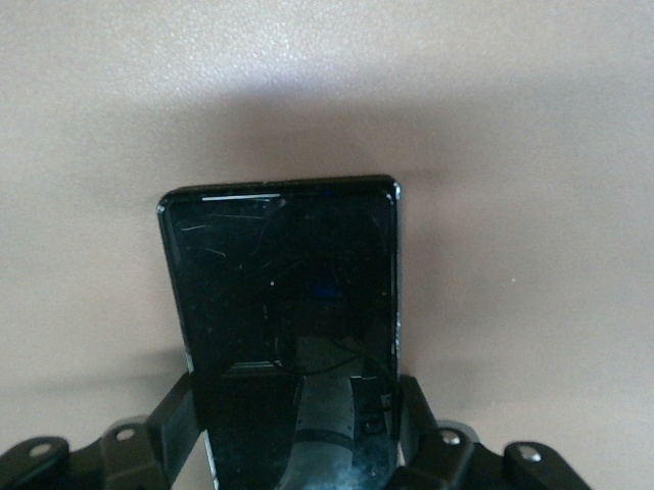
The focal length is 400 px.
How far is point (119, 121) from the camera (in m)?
0.116
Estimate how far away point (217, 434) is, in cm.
13.9
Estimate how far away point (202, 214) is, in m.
0.115
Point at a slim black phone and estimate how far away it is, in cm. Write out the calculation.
Position in the image: (282, 267)
Endpoints: (183, 334), (399, 331)
Apparent span = √((399 − 183)² + (334 − 331)²) = 216 px
True span ≈ 7.0 cm
Depth = focal length × true span ÷ apparent span = 400 × 7.0 ÷ 216 = 13.0 cm
